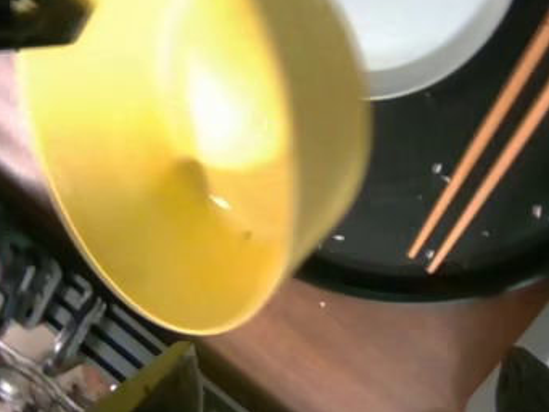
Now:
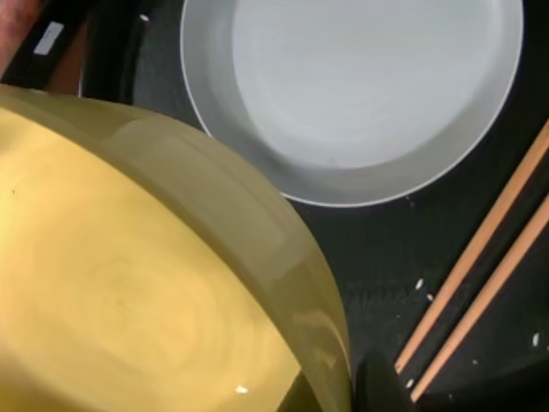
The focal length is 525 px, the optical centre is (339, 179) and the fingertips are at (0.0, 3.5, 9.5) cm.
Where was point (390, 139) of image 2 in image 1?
[410, 43]
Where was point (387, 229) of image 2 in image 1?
[408, 122]
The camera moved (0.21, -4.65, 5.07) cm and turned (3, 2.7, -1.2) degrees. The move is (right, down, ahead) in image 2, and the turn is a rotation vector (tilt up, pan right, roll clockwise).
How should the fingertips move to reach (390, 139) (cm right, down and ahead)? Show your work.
Same point in image 1: (410, 43)
Lens distortion: small
With the camera's turn undone = (410, 43) rotated by (-3, -2.7, 1.2) degrees = (387, 74)
Parallax in y = 74 − 139 = -65 px
Pixels from centre = 74 − 179 = -105 px
Depth = (focal length × move down − pixels from centre × move ahead) ÷ parallax = (525 × (-4.65) − (-105) × 5.07) ÷ (-65) = (-2441.25 − (-532.35)) ÷ (-65) = -1908.9 ÷ (-65) = 29.4 cm
Right of the camera = (x − centre x) × depth ÷ focal length = (390 − 339) × 29.4 ÷ 525 = 2.9 cm
Down from the camera = (y − centre y) × depth ÷ focal length = (139 − 179) × 29.4 ÷ 525 = -2.2 cm
From the fingertips = (right, down, depth) − fingertips = (2.9, -2.2, 29.4) − (0.0, 3.5, 9.5) = (2.9, -5.7, 19.9) cm
Between the fingers? no
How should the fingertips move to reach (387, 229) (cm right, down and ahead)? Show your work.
Same point in image 1: (408, 122)
Lens distortion: small
With the camera's turn undone = (408, 122) rotated by (-3, -2.7, 1.2) degrees = (384, 151)
Parallax in y = 151 − 229 = -78 px
Pixels from centre = 151 − 179 = -28 px
Depth = (focal length × move down − pixels from centre × move ahead) ÷ parallax = (525 × (-4.65) − (-28) × 5.07) ÷ (-78) = (-2441.25 − (-141.96)) ÷ (-78) = -2299.29 ÷ (-78) = 29.5 cm
Right of the camera = (x − centre x) × depth ÷ focal length = (387 − 339) × 29.5 ÷ 525 = 2.7 cm
Down from the camera = (y − centre y) × depth ÷ focal length = (229 − 179) × 29.5 ÷ 525 = 2.8 cm
From the fingertips = (right, down, depth) − fingertips = (2.7, 2.8, 29.5) − (0.0, 3.5, 9.5) = (2.7, -0.7, 20.0) cm
Between the fingers? no
